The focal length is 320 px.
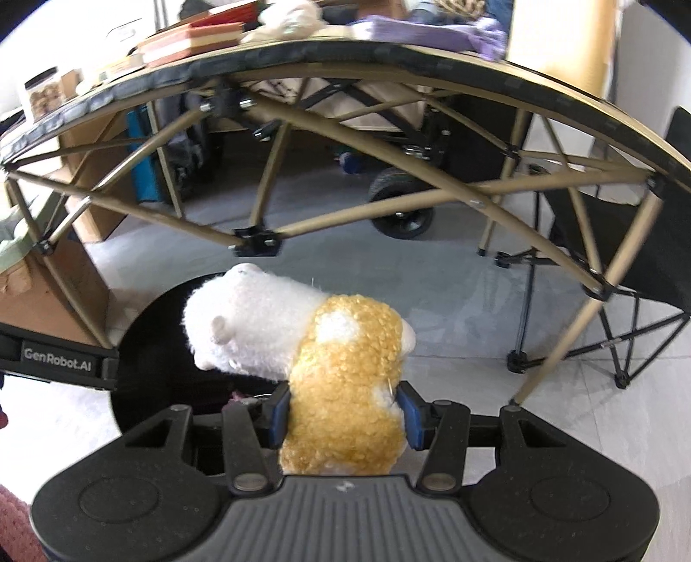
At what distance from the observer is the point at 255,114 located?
663 millimetres

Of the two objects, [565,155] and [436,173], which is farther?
[565,155]

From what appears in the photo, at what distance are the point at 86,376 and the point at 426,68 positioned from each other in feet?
0.69

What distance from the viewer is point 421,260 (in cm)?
76.2

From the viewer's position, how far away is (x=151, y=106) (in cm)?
53.0

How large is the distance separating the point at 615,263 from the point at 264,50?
1.247ft

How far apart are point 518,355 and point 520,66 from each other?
507 mm

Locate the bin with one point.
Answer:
(147, 342)

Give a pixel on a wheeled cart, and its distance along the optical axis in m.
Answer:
(402, 208), 0.267 m

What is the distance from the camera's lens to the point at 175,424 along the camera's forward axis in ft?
0.25

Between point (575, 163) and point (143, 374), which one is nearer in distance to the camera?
point (143, 374)

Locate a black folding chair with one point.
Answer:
[639,255]

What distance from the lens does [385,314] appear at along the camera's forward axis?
0.14 m

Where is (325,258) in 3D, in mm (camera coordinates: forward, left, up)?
(762, 52, 127)

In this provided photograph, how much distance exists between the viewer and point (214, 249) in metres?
0.78

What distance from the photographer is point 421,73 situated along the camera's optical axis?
0.364ft

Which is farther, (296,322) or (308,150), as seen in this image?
(308,150)

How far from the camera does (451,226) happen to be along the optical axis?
864 millimetres

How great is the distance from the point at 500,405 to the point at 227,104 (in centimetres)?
59.5

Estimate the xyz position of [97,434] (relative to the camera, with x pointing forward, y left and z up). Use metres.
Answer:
(0.449, 0.485, -0.238)
